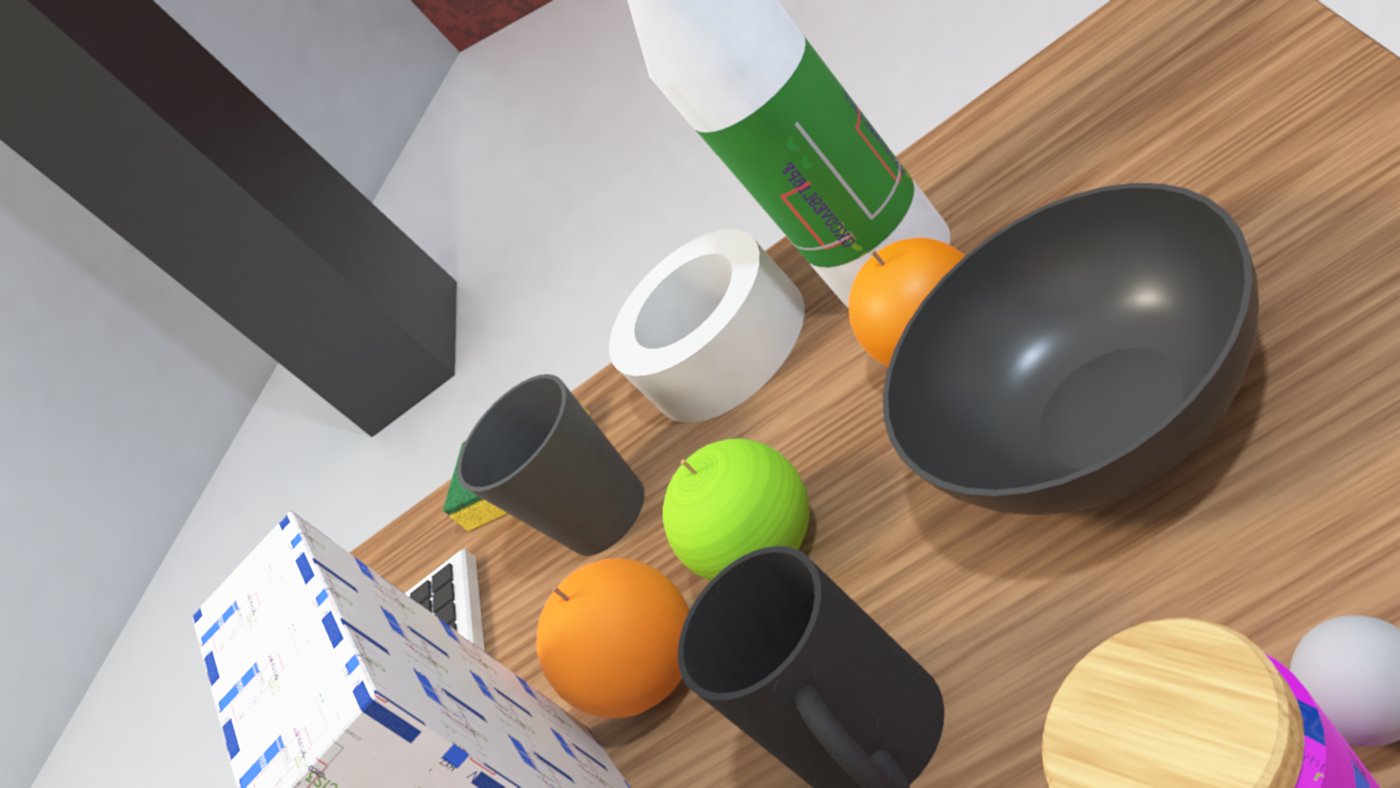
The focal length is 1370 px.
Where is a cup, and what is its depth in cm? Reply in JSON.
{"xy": [560, 475], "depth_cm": 76.5}
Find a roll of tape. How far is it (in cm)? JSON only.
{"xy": [722, 342], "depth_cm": 79.3}
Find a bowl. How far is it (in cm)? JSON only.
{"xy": [1076, 351], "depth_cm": 65.8}
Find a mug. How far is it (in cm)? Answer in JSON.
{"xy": [814, 676], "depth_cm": 52.6}
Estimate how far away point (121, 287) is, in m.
3.166
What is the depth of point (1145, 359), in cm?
62.9
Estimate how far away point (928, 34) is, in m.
2.415
